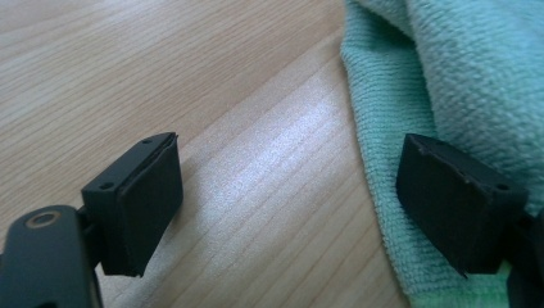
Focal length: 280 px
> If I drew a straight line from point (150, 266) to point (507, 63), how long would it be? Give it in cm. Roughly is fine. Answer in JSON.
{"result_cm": 12}
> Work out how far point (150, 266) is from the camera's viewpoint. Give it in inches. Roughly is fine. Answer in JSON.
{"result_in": 4}
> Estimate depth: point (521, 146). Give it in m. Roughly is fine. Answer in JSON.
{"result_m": 0.06}
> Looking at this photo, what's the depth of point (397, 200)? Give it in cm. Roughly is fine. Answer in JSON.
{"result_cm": 9}
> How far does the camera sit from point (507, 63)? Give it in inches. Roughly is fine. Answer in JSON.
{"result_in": 3}
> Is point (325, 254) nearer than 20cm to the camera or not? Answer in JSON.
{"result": true}
